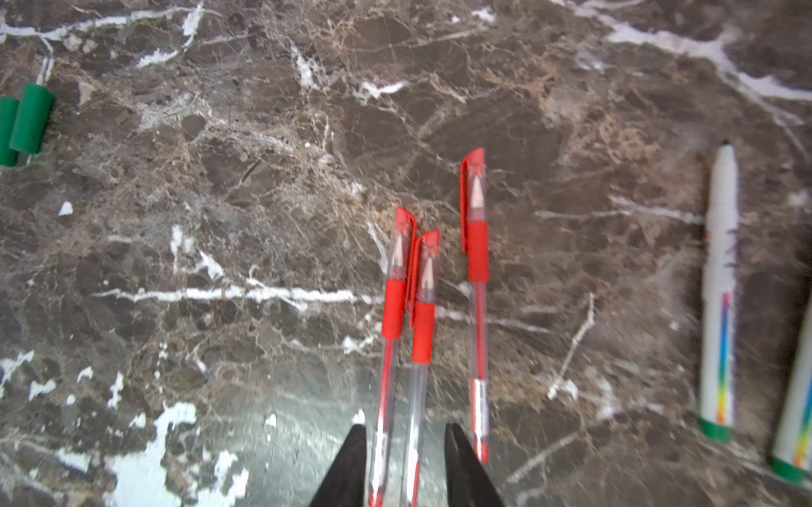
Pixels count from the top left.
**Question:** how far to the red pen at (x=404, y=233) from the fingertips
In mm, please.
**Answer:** approximately 84 millimetres

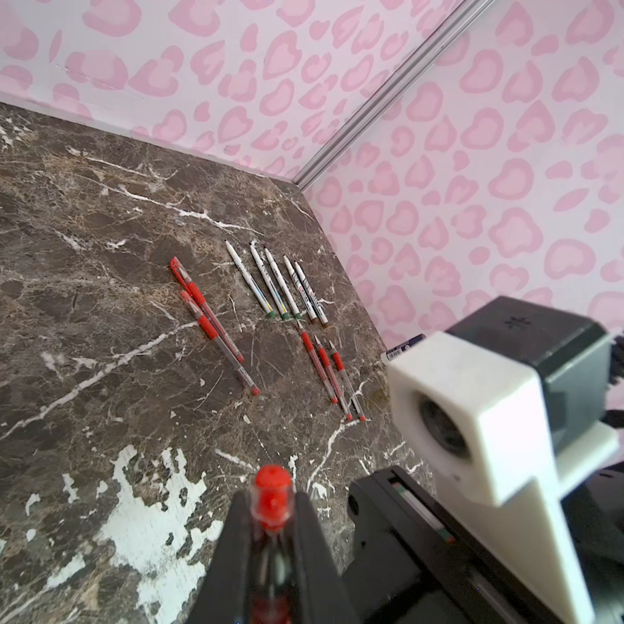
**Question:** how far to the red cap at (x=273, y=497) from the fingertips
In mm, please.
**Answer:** approximately 19 millimetres

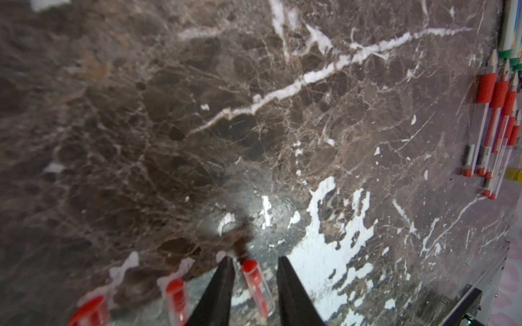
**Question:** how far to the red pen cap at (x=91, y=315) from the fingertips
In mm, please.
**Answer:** approximately 68 millimetres

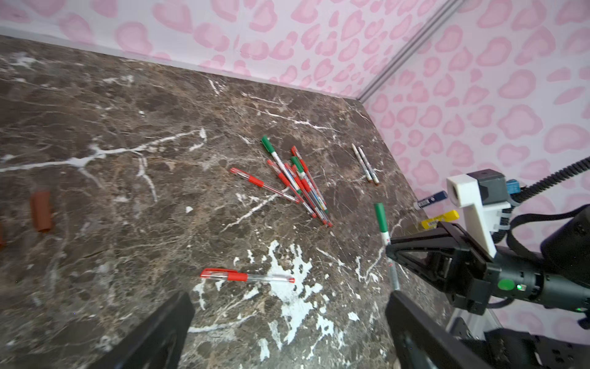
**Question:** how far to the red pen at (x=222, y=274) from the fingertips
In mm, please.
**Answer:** approximately 226 millimetres

